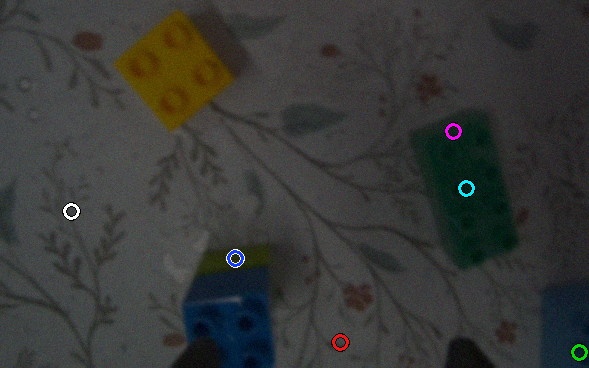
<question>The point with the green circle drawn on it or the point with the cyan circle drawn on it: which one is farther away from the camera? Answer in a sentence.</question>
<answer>The more distant is the point with the green circle drawn on it.</answer>
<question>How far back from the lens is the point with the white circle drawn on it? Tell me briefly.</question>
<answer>Close to 18.0 centimeters.</answer>
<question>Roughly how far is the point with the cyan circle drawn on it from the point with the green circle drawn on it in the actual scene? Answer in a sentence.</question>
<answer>It comes to 10.8 centimeters.</answer>
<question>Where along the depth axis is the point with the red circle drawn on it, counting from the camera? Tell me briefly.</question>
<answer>Somewhere near 20.3 centimeters.</answer>
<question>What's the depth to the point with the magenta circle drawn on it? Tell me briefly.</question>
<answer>Looks like 15.7 centimeters.</answer>
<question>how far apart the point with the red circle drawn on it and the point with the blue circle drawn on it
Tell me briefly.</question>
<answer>Close to 7.4 centimeters.</answer>
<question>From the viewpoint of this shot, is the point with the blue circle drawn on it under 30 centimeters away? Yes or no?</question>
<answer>Yes.</answer>
